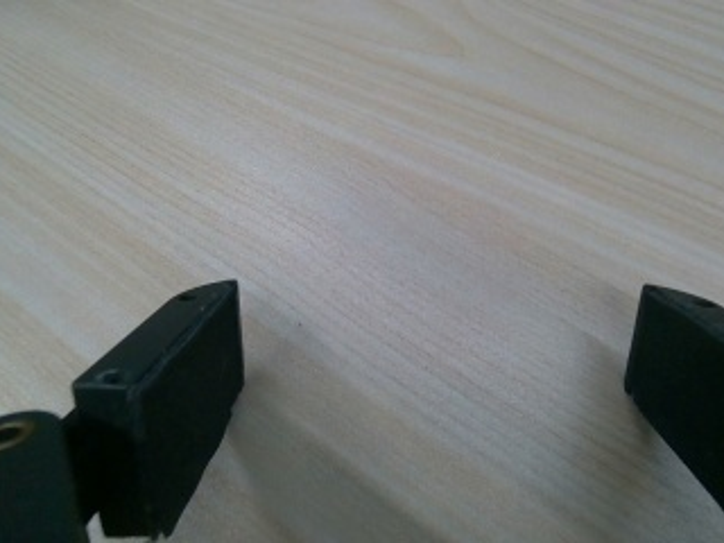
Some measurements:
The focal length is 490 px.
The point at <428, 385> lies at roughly 10.3 cm from the camera.
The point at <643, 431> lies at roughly 9.6 cm from the camera.
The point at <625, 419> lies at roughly 9.7 cm from the camera.
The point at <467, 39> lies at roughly 15.5 cm from the camera.
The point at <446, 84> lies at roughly 14.6 cm from the camera.
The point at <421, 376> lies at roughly 10.4 cm from the camera.
